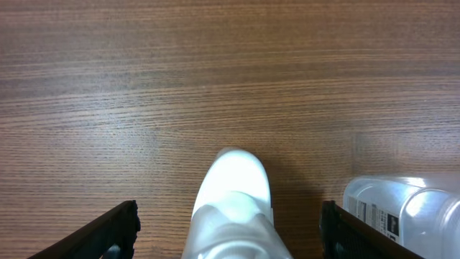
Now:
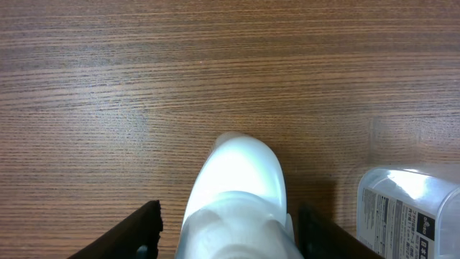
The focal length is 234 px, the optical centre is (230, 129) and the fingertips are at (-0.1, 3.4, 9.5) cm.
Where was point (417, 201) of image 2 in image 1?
[387, 203]
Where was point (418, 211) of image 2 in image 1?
[388, 212]
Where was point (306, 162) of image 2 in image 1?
[296, 173]
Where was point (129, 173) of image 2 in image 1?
[141, 184]
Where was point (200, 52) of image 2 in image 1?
[203, 78]
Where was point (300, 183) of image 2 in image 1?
[291, 191]
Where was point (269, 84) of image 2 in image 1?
[263, 105]
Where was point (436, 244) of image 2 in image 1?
[400, 239]
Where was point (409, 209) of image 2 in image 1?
[381, 211]
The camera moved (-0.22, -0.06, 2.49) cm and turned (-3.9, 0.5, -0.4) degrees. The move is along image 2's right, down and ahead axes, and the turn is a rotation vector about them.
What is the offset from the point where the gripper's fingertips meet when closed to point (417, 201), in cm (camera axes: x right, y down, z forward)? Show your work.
Match in image 1: (387, 203)
Lens distortion: small
Without the rotation = (387, 203) rotated by (3.9, -0.5, 0.4) degrees = (381, 187)
Shift in x = 381 − 417 = -36 px
Pixels from centre = 381 − 230 = 151 px
Depth = (focal length × move right − pixels from centre × move ahead) ÷ shift = (234 × (-0.22) − 151 × 2.49) ÷ (-36) = (-51.48 − 375.99) ÷ (-36) = -427.47 ÷ (-36) = 11.9 cm
Right of the camera = (x − centre x) × depth ÷ focal length = (417 − 230) × 11.9 ÷ 234 = 9.5 cm
Down from the camera = (y − centre y) × depth ÷ focal length = (201 − 129) × 11.9 ÷ 234 = 3.7 cm
Offset = (right, down, depth) − fingertips = (9.5, 3.7, 11.9) − (-0.1, 3.4, 9.5) = (9.6, 0.3, 2.4) cm
Between the fingers? no
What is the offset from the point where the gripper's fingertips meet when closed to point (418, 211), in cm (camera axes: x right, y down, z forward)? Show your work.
Match in image 1: (388, 212)
Lens distortion: small
Without the rotation = (388, 212) rotated by (3.9, -0.5, 0.4) degrees = (381, 195)
Shift in x = 381 − 418 = -37 px
Pixels from centre = 381 − 230 = 151 px
Depth = (focal length × move right − pixels from centre × move ahead) ÷ shift = (234 × (-0.22) − 151 × 2.49) ÷ (-37) = (-51.48 − 375.99) ÷ (-37) = -427.47 ÷ (-37) = 11.6 cm
Right of the camera ≈ 9.5 cm
Down from the camera ≈ 4.1 cm
Offset = (right, down, depth) − fingertips = (9.5, 4.1, 11.6) − (-0.1, 3.4, 9.5) = (9.6, 0.7, 2.1) cm
Between the fingers? no
